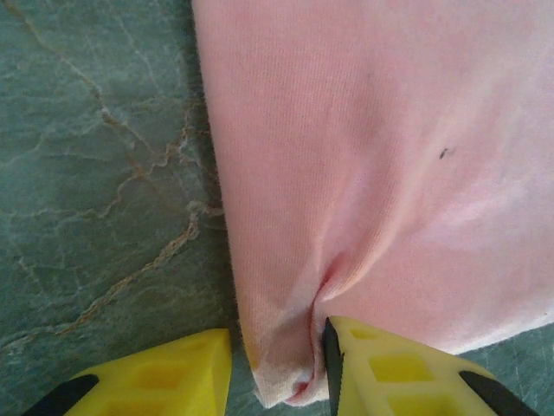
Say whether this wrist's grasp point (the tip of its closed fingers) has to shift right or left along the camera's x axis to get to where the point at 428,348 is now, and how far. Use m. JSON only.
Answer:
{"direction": "right", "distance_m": 0.032}

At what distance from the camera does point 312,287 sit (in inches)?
3.45

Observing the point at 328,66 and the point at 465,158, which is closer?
the point at 328,66

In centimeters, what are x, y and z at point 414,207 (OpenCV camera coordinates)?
(4.1, 0.0, 9.8)

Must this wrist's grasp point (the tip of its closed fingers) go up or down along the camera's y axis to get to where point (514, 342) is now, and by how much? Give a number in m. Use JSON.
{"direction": "down", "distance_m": 0.025}

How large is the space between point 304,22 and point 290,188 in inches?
1.48

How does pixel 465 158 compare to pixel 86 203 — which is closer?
pixel 86 203

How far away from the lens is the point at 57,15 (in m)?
0.07

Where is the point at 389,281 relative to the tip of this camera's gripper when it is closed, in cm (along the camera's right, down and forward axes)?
(3.3, -1.3, 0.6)

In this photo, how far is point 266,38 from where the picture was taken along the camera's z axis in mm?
74

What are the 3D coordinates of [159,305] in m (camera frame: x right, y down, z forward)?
(-0.028, 0.024, 0.085)

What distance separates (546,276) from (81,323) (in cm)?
15.0

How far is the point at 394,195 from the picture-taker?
90 mm

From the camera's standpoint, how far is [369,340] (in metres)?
0.08

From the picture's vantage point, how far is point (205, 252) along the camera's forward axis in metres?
0.09

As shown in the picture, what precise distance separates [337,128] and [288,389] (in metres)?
0.07

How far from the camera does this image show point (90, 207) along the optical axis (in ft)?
0.25

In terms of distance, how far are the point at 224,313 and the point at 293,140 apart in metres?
0.05

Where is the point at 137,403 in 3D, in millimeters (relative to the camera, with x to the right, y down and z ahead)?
(-24, 34, 59)

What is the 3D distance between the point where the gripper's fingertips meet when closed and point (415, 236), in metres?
0.05

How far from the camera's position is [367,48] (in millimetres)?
81

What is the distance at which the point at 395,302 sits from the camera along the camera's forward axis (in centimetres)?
10.2

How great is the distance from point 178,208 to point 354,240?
4.6cm

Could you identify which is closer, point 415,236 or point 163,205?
point 163,205

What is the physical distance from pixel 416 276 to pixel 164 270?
2.89 inches
